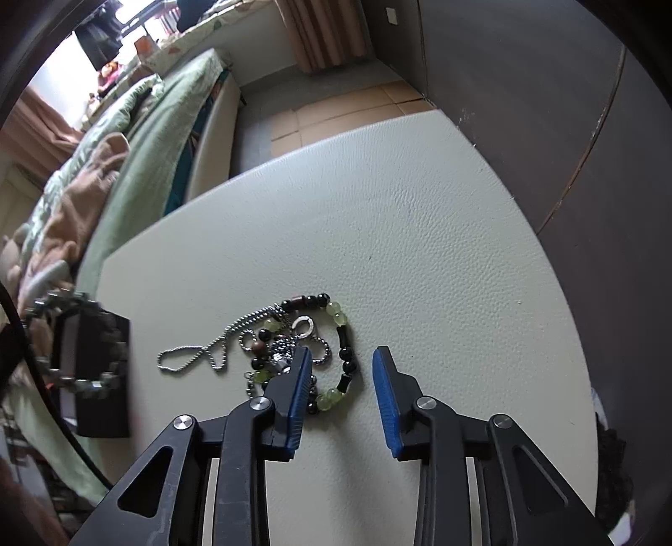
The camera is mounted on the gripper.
How much distance separates the camera from the surface at (389, 103)? Report lengths in inches.
That's 34.0 inches.
depth of the surface at (390, 122)
Report lengths in inches.
Roughly 7.3 inches from the viewpoint.
Find the distance between the surface at (345, 449) and the camera. Report lengths in inches.
About 4.5 inches from the camera.
